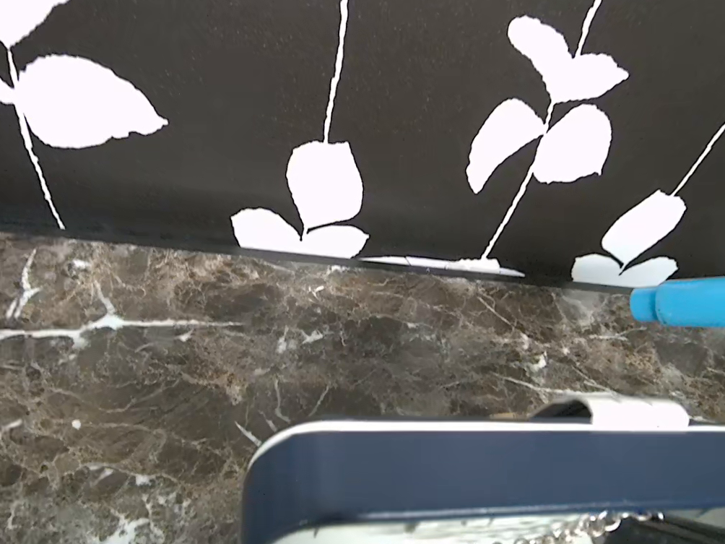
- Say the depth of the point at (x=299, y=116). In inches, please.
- 16.6 inches
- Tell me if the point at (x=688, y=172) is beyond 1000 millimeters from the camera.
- nope
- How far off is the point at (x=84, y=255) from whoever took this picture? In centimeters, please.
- 43.3 centimeters
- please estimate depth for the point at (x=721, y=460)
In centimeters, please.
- 14.0 centimeters
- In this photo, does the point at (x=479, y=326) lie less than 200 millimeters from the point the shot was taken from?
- nope
